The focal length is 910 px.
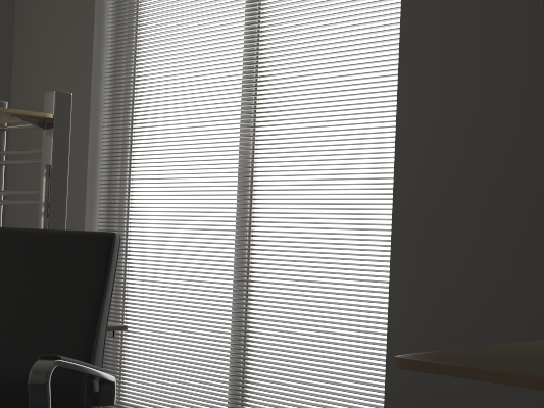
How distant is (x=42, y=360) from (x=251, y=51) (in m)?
2.46

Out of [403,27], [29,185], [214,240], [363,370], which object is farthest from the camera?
[29,185]

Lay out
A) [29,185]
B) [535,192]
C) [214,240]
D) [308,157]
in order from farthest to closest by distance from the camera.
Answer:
[29,185] > [214,240] > [308,157] > [535,192]

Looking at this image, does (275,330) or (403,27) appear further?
(275,330)

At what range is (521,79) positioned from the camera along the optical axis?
300 cm

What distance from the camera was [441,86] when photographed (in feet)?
10.6

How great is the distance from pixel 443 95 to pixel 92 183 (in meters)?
2.23

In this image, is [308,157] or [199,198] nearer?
[308,157]

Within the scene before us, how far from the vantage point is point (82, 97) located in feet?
16.0

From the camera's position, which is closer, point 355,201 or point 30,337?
point 30,337

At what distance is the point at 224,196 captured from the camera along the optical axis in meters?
4.31

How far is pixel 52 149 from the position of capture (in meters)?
3.42

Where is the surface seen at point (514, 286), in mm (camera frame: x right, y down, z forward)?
(813, 275, 2970)

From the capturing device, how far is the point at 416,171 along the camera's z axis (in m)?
3.29

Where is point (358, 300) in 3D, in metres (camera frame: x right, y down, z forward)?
(0.34, 0.38, 3.53)

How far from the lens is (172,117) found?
15.2 feet

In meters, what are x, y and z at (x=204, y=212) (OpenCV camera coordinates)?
(-0.31, 0.04, 4.21)

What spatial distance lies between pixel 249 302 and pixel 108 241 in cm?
190

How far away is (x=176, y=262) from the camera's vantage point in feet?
14.2

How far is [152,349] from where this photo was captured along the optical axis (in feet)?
15.2

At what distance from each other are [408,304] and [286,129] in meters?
1.01

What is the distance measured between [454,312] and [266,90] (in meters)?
1.41

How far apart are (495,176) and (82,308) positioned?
1.51 m
